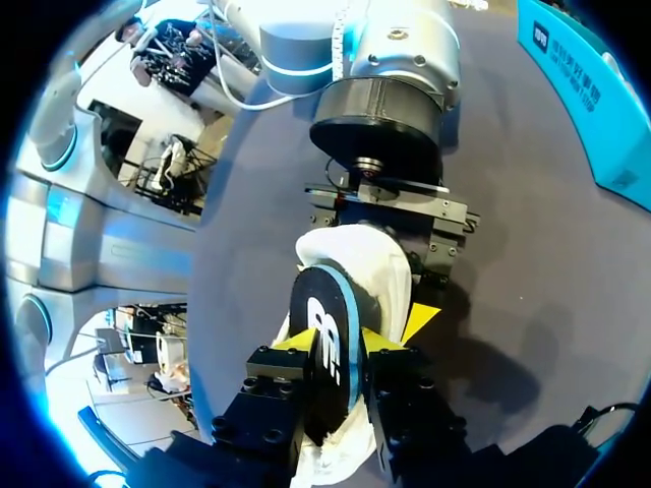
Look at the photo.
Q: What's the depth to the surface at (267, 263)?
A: 263 millimeters.
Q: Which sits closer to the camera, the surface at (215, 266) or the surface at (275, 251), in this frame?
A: The surface at (275, 251).
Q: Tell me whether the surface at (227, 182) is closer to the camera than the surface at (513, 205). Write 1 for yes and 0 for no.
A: 0
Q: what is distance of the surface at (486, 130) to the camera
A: 175 millimeters from the camera.
